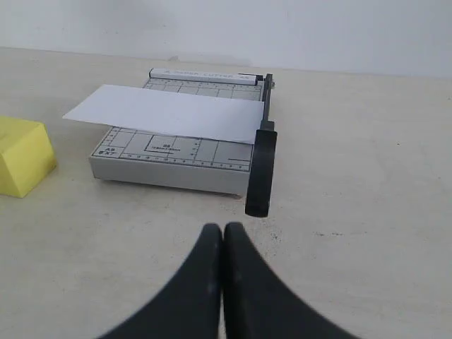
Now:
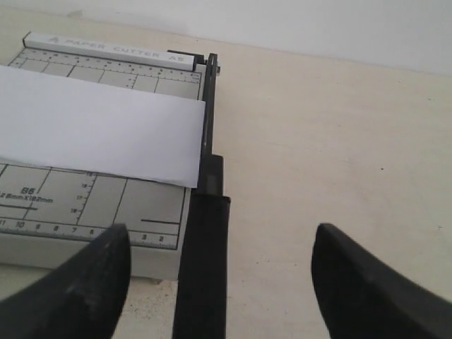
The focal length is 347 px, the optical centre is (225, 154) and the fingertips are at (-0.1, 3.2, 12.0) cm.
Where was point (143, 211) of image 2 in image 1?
[229, 155]
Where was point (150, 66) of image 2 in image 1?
[227, 84]
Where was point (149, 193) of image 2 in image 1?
[232, 148]
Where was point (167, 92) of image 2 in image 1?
[239, 97]
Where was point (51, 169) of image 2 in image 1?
[176, 137]
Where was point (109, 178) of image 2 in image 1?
[208, 140]
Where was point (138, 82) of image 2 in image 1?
[220, 93]
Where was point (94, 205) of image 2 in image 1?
[202, 152]
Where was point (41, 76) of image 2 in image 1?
[162, 92]
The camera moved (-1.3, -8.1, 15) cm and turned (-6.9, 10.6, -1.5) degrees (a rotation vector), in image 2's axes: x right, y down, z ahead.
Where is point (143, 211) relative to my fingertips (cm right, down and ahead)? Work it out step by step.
In image 1: (229, 155)
Lens distortion: small
Without the rotation = (229, 155) rotated by (6.9, -10.6, 1.5) degrees = (164, 112)
Parallax in y = 112 - 211 = -99 px
Pixels from centre = 112 - 154 = -42 px
Depth = (focal length * move down - pixels from centre * move ahead) / parallax = (347 * (-8.1) - (-42) * 15) / (-99) = (-2810.7 - (-630)) / (-99) = -2180.7 / (-99) = 22.0 cm
Right of the camera = (x - centre x) * depth / focal length = (143 - 225) * 22.0 / 347 = -5.2 cm
Down from the camera = (y - centre y) * depth / focal length = (211 - 154) * 22.0 / 347 = 3.6 cm
Offset = (right, down, depth) - fingertips = (-5.2, 3.6, 22.0) - (-0.1, 3.2, 12.0) = (-5.1, 0.4, 10.0) cm
Between the fingers? no
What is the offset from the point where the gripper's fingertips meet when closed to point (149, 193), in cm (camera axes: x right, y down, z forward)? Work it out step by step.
In image 1: (232, 148)
Lens distortion: small
Without the rotation = (232, 148) rotated by (6.9, -10.6, 1.5) degrees = (168, 105)
Parallax in y = 105 - 193 = -88 px
Pixels from centre = 105 - 154 = -49 px
Depth = (focal length * move down - pixels from centre * move ahead) / parallax = (347 * (-8.1) - (-49) * 15) / (-88) = (-2810.7 - (-735)) / (-88) = -2075.7 / (-88) = 23.6 cm
Right of the camera = (x - centre x) * depth / focal length = (149 - 225) * 23.6 / 347 = -5.2 cm
Down from the camera = (y - centre y) * depth / focal length = (193 - 154) * 23.6 / 347 = 2.7 cm
Offset = (right, down, depth) - fingertips = (-5.2, 2.7, 23.6) - (-0.1, 3.2, 12.0) = (-5.1, -0.5, 11.6) cm
Between the fingers? no
